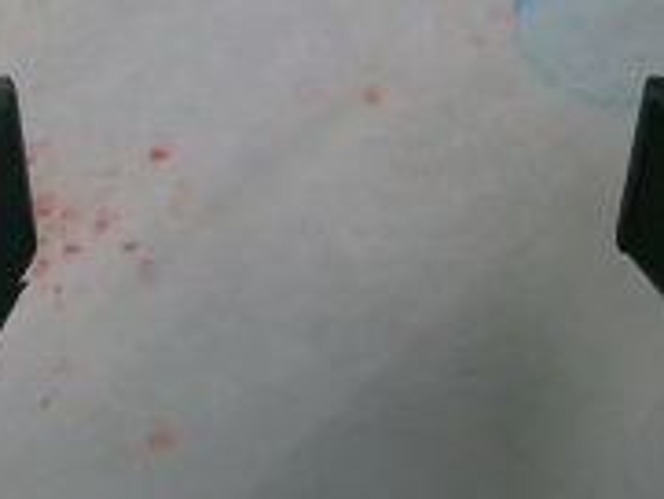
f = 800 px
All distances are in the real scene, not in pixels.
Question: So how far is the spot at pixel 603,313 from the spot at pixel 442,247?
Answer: 2.8 centimeters

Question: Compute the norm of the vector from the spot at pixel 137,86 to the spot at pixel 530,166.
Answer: 8.6 centimeters

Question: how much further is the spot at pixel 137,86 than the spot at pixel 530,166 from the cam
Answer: 3.0 centimeters

